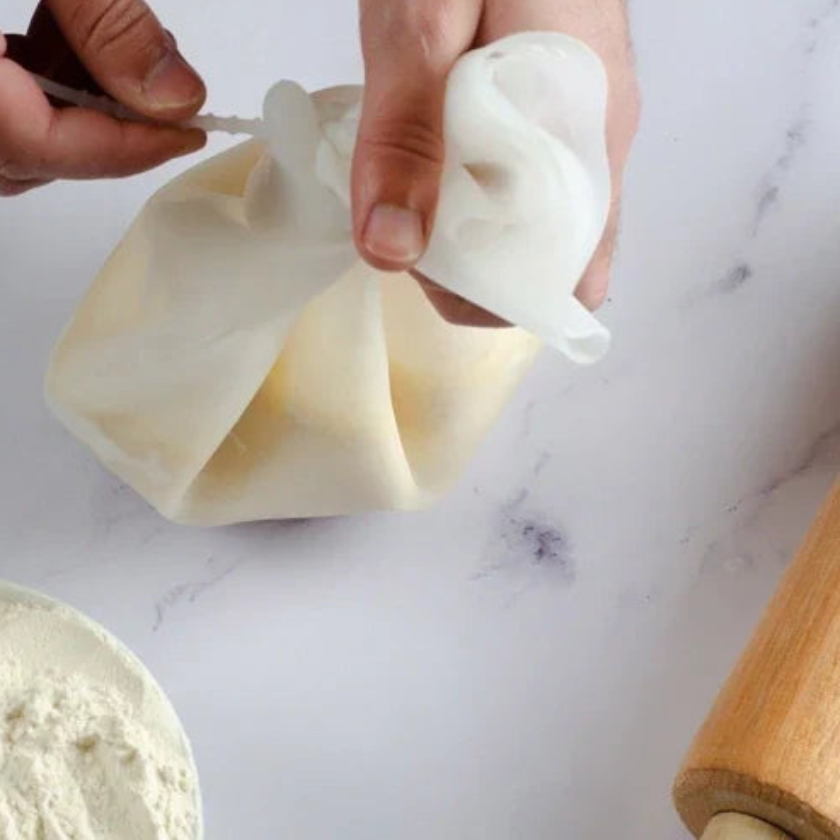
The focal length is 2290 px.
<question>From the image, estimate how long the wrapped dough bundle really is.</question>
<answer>165 mm.</answer>
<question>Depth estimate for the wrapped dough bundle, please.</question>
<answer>633 mm.</answer>
